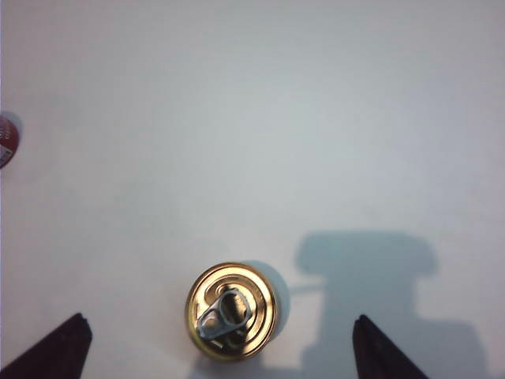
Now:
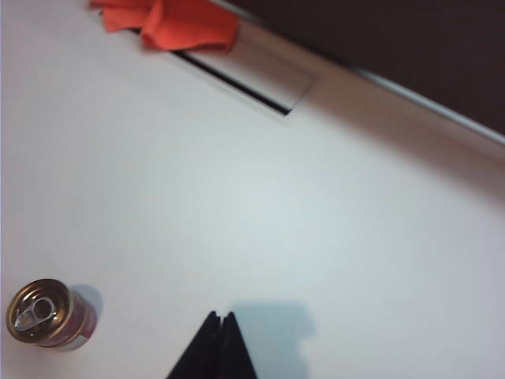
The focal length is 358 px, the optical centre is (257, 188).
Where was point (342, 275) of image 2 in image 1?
[300, 30]
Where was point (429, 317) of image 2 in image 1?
[427, 49]
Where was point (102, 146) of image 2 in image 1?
out of view
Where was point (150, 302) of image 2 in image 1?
[71, 114]
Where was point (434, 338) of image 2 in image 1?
[435, 72]
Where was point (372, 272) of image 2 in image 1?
[341, 15]
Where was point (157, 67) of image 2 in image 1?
out of view
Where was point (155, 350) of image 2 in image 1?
[82, 160]
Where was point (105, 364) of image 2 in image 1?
[31, 184]
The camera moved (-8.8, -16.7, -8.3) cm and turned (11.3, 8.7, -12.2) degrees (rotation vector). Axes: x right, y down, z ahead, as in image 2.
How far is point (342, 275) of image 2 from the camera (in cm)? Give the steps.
Same point in image 1: (300, 30)
Lens distortion: small
With the camera's turn undone = (300, 30) rotated by (-11.3, -8.7, 12.2) degrees = (268, 115)
Disparity in y = 115 - 275 = -160 px
Pixels from centre = 115 - 188 = -73 px
Depth = (focal length * move down - pixels from centre * move ahead) / disparity = (358 * (-16.7) - (-73) * (-8.3)) / (-160) = (-5978.6 - 605.9) / (-160) = -6584.5 / (-160) = 41.2 cm
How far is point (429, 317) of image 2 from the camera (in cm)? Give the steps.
Same point in image 1: (427, 49)
Lens distortion: small
With the camera's turn undone = (427, 49) rotated by (-11.3, -8.7, 12.2) degrees = (374, 160)
Disparity in y = 160 - 317 = -157 px
Pixels from centre = 160 - 188 = -28 px
Depth = (focal length * move down - pixels from centre * move ahead) / disparity = (358 * (-16.7) - (-28) * (-8.3)) / (-157) = (-5978.6 - 232.4) / (-157) = -6211 / (-157) = 39.6 cm
